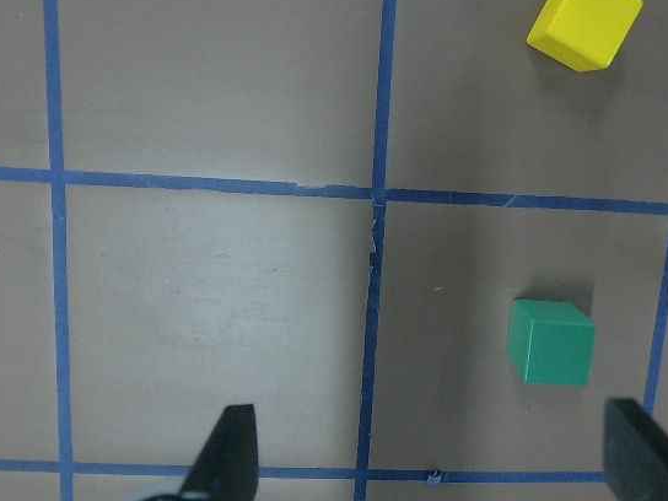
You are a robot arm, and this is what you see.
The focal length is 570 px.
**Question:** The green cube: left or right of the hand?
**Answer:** right

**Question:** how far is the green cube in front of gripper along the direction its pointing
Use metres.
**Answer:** 0.250

